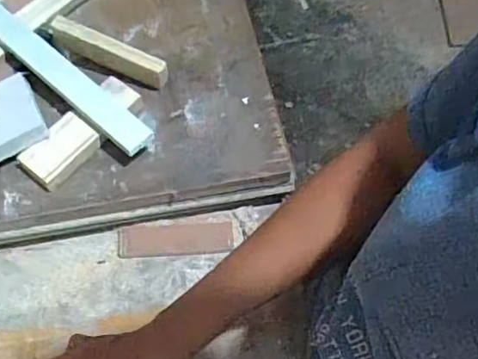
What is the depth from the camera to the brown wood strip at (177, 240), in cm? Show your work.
Edges: (117, 241), (238, 234)
Actual size across the view ≈ 12.1 cm
Size in the image = sqrt((238 - 117)^2 + (241 - 234)^2) = 121 px
Focal length ≈ 530 px
Depth = focal length * actual size / size in the image = 530 * 12.1 / 121 = 53.0 cm
